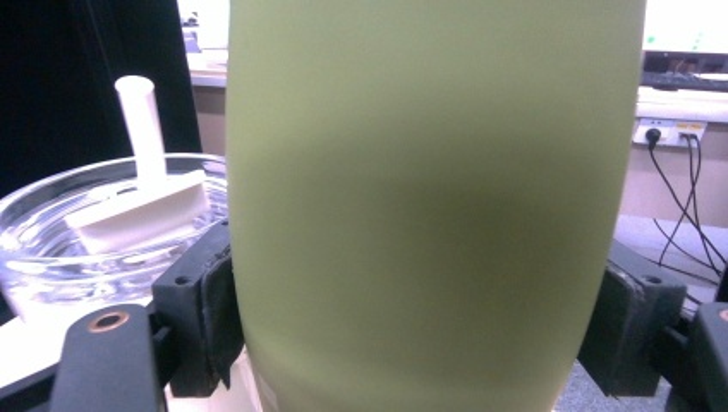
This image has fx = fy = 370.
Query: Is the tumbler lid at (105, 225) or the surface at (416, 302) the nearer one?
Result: The surface at (416, 302)
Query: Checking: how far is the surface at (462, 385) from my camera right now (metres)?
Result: About 0.063 m
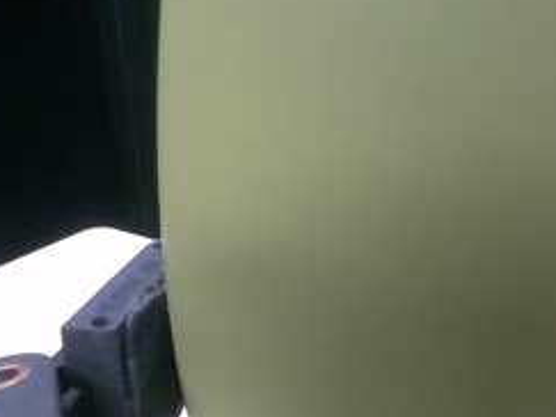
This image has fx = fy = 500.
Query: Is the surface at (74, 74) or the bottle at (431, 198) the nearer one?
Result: The bottle at (431, 198)
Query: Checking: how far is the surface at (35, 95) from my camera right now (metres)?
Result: About 1.346 m
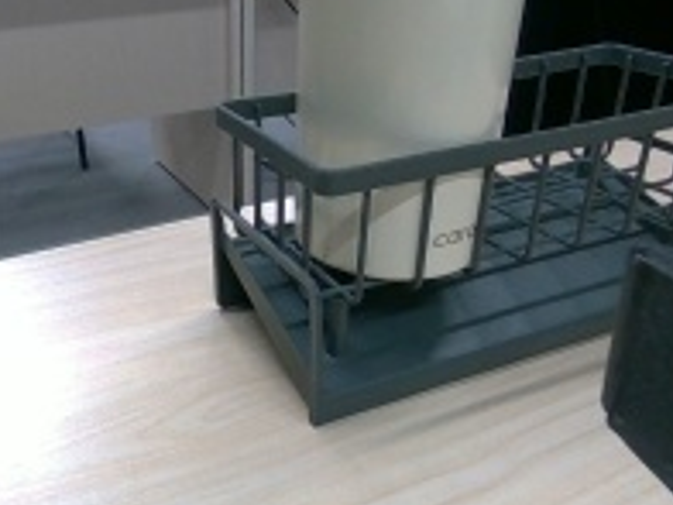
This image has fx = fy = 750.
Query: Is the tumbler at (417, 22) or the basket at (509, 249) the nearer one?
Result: The tumbler
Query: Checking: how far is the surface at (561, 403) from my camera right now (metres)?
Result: About 0.322 m
